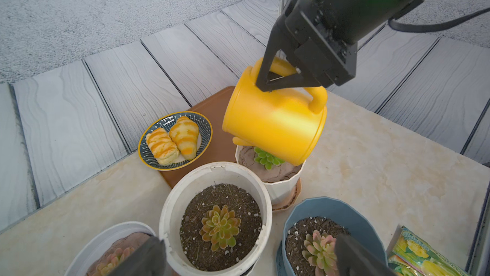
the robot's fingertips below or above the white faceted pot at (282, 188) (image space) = below
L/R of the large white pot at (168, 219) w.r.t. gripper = left
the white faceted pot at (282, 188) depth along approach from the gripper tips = 19.9 cm
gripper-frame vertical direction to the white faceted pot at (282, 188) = down
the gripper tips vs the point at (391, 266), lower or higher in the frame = higher
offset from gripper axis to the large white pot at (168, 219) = left: 11.1 cm and down: 13.4 cm
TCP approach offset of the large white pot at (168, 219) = 12.8 cm
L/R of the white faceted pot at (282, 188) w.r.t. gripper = right
